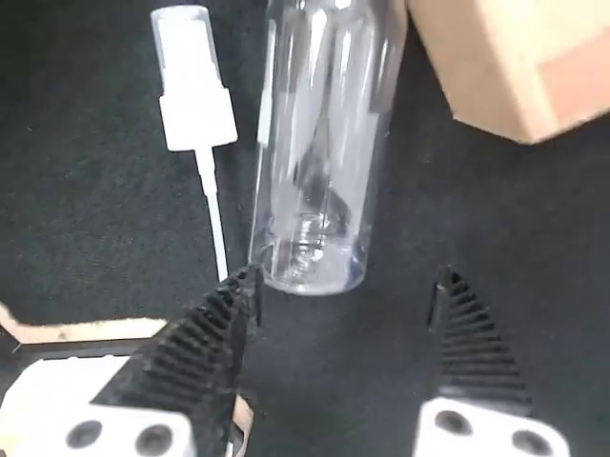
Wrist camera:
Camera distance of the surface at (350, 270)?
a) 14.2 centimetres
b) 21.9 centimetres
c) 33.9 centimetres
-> a
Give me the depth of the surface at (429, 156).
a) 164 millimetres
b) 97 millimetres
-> a
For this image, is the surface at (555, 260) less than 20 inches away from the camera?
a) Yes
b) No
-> a
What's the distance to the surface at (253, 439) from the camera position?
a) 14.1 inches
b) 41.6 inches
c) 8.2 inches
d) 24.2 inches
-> c
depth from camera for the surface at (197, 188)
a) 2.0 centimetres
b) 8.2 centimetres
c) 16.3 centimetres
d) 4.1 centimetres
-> c
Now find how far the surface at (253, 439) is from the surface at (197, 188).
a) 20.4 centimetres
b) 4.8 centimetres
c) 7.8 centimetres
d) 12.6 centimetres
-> d
